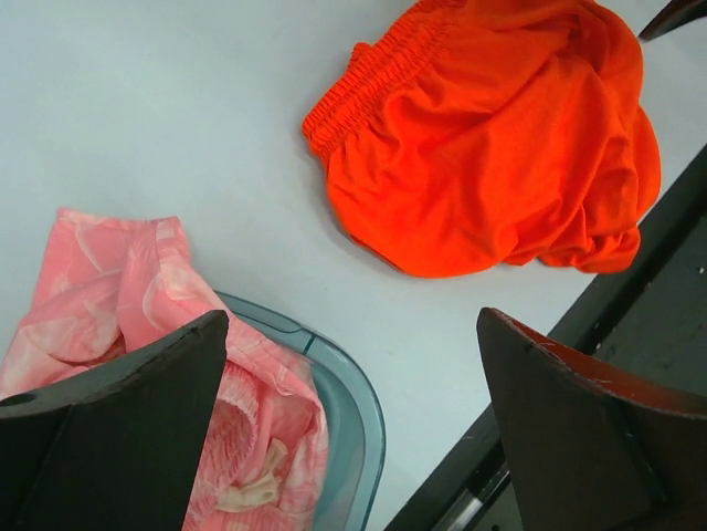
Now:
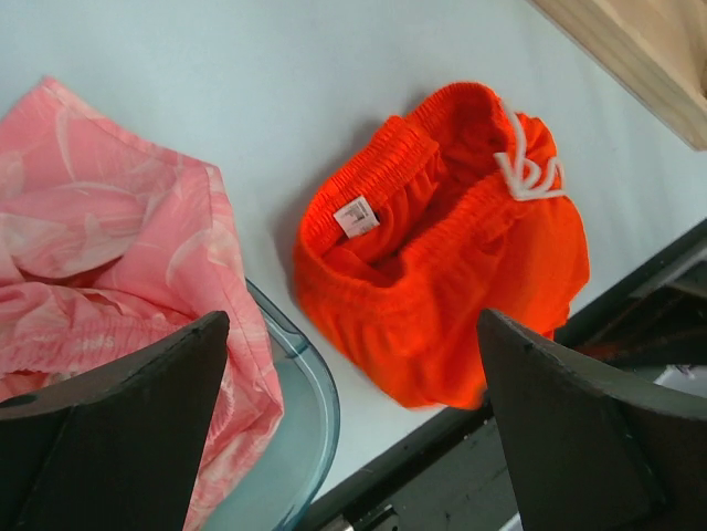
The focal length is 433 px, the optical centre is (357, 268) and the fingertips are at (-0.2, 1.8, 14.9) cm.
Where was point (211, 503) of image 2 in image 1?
[306, 507]
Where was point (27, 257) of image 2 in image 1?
[62, 351]
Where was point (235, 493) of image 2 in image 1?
[330, 493]
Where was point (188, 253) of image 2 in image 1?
[151, 301]
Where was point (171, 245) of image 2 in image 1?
[139, 299]
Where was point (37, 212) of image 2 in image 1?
[49, 315]
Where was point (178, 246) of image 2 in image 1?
[142, 298]
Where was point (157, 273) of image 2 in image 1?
[144, 325]
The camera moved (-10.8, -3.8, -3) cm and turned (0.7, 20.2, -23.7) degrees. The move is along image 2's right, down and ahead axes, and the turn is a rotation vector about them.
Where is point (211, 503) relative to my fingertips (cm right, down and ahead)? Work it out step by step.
Match in image 1: (306, 507)
Lens distortion: small
Corrected for the turn = (306, 507) rotated by (-0.7, -20.2, 23.7) degrees = (25, 471)
Shift in x = 25 − 211 = -186 px
Pixels from centre = 25 − 357 = -332 px
Depth = (focal length × move right − pixels from centre × move ahead) / shift = (433 × (-10.8) − (-332) × (-3)) / (-186) = (-4676.4 − 996) / (-186) = -5672.4 / (-186) = 30.5 cm
Right of the camera ≈ -10.4 cm
Down from the camera ≈ 16.7 cm
Offset = (right, down, depth) − fingertips = (-10.4, 16.7, 30.5) − (-0.2, 1.8, 14.9) = (-10.2, 14.9, 15.6) cm
Between the fingers? no
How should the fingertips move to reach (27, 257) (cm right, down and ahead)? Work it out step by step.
Match in image 1: (62, 351)
Lens distortion: small
Corrected for the turn = (62, 351) rotated by (-0.7, -20.2, 23.7) degrees = (-262, 173)
Shift in x = -262 − 27 = -289 px
Pixels from centre = -262 − 357 = -619 px
Depth = (focal length × move right − pixels from centre × move ahead) / shift = (433 × (-10.8) − (-619) × (-3)) / (-289) = (-4676.4 − 1857) / (-289) = -6533.4 / (-289) = 22.6 cm
Right of the camera ≈ -17.5 cm
Down from the camera ≈ -0.6 cm
Offset = (right, down, depth) − fingertips = (-17.5, -0.6, 22.6) − (-0.2, 1.8, 14.9) = (-17.3, -2.4, 7.7) cm
Between the fingers? no
